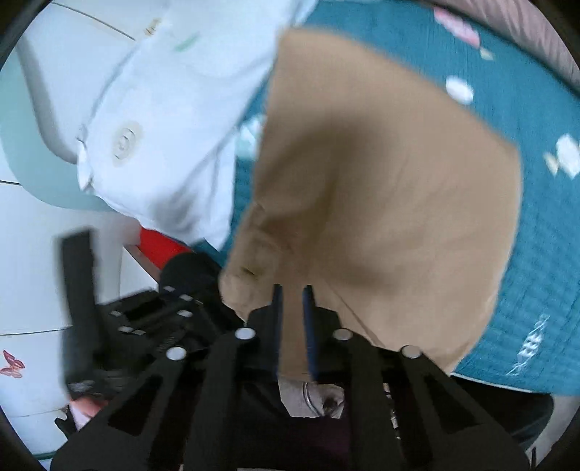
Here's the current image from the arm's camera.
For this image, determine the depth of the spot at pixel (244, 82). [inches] About 9.5 inches.
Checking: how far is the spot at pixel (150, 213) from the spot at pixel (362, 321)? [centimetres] They're about 31.6 centimetres apart.
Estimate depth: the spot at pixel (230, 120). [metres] I'd estimate 0.254 metres.
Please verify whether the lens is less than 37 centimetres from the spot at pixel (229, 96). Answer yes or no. yes
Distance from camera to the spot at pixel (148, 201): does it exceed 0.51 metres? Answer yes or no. no
